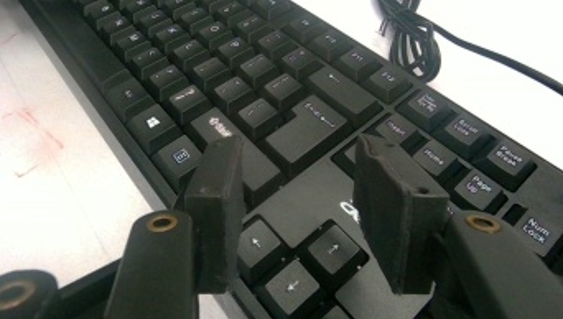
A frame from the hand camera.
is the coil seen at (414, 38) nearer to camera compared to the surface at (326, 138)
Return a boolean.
false
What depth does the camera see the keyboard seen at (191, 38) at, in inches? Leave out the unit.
7.7
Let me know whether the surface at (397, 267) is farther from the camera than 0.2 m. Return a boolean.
false
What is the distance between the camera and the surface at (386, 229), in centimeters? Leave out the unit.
8.3
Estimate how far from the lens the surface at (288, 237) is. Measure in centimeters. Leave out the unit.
12.9
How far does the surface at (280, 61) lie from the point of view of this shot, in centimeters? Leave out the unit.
17.7
